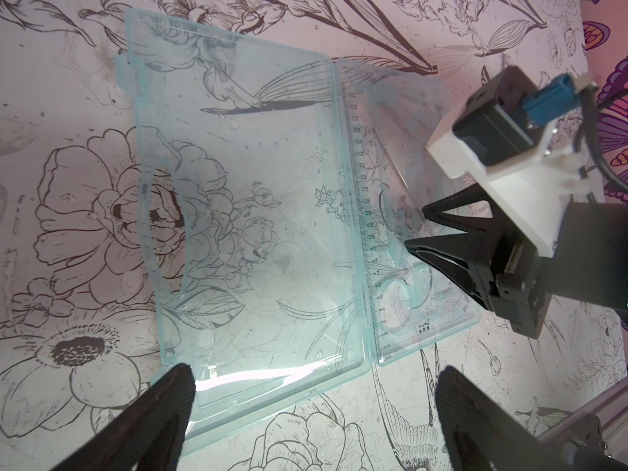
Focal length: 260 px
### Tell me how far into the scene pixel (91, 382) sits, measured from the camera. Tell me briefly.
Roughly 0.151 m from the viewpoint.

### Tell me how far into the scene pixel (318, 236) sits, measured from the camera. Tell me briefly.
Roughly 0.219 m from the viewpoint.

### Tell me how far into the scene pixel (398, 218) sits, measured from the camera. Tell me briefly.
Roughly 0.259 m from the viewpoint.

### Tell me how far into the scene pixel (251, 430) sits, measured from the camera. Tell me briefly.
Roughly 0.185 m from the viewpoint.

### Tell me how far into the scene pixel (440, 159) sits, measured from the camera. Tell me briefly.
Roughly 0.155 m from the viewpoint.

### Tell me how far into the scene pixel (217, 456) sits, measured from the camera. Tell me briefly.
Roughly 0.175 m from the viewpoint.

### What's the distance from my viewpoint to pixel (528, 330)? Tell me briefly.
Approximately 0.175 m.

